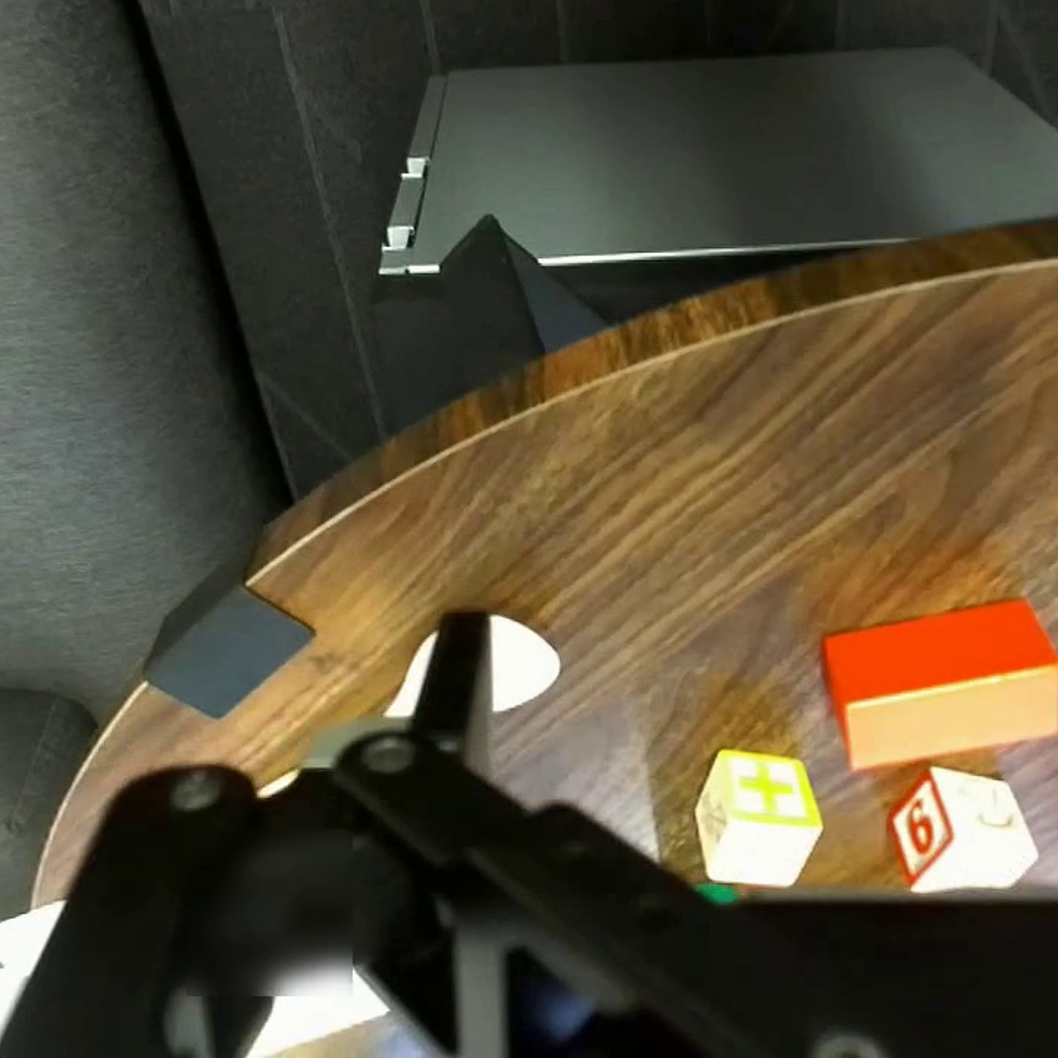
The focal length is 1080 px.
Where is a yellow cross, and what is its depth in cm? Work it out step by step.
Location: (757, 817)
Opposite edges: (695, 814), (822, 824)
Apparent size = √((822 - 695)² + (824 - 814)²) = 127 px
Physical size ≈ 4.2 cm
Depth = focal length · physical size / apparent size = 1080 · 4.2 / 127 = 35.7 cm
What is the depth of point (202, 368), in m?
1.12
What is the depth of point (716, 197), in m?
0.84
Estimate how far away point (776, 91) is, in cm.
105.8
